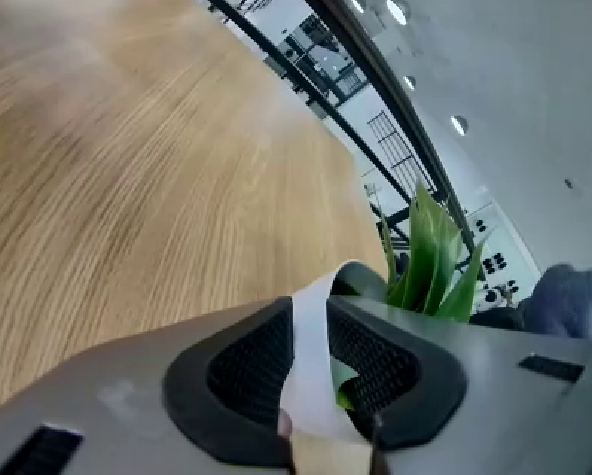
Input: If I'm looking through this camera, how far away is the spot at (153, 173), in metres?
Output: 0.159 metres
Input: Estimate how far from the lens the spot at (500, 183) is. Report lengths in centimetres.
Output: 413.7 centimetres
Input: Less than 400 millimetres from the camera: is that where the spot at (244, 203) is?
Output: Yes
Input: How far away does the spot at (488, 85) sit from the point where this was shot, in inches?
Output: 109.7 inches
